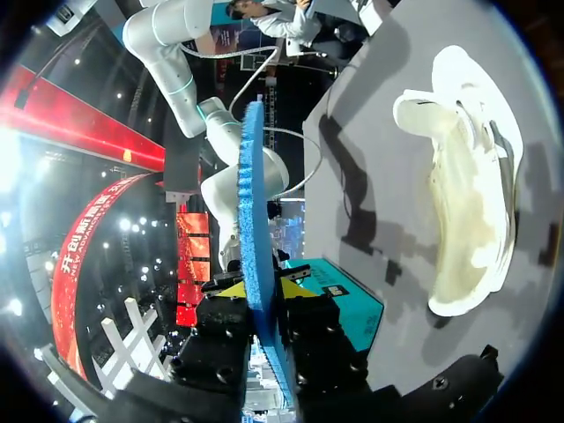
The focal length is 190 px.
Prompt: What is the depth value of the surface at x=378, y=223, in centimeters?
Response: 35.4 centimeters

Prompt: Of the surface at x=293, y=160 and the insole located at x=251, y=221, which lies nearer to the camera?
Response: the insole located at x=251, y=221

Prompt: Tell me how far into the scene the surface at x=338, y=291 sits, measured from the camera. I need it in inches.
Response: 15.5 inches

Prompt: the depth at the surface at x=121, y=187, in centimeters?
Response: 350.7 centimeters

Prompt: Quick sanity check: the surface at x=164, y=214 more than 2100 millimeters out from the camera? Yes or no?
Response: yes

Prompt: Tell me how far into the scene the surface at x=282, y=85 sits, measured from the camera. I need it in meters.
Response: 2.234 meters

